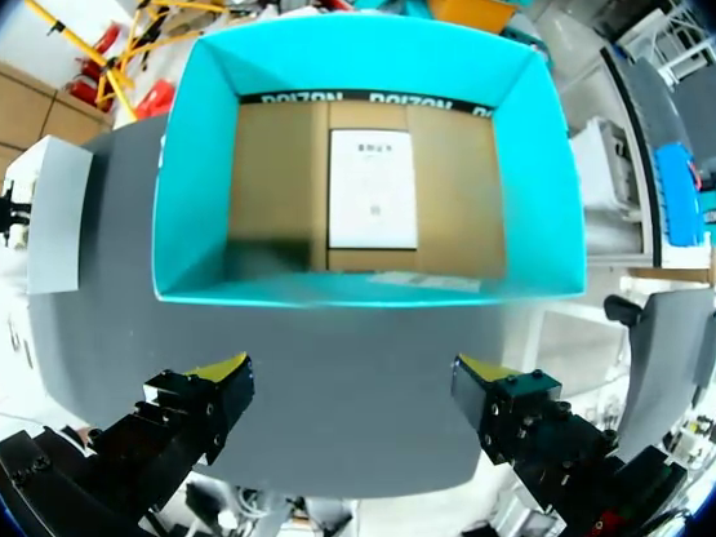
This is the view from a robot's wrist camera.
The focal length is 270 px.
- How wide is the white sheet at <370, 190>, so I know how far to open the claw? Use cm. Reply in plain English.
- The white sheet at <370, 190> has a width of 11.1 cm.
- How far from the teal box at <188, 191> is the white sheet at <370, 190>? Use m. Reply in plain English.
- A straight line from the white sheet at <370, 190> to the teal box at <188, 191> would be 0.221 m long.
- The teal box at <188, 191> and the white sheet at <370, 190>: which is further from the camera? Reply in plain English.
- From the camera's viewpoint, the farther of the teal box at <188, 191> and the white sheet at <370, 190> is the white sheet.
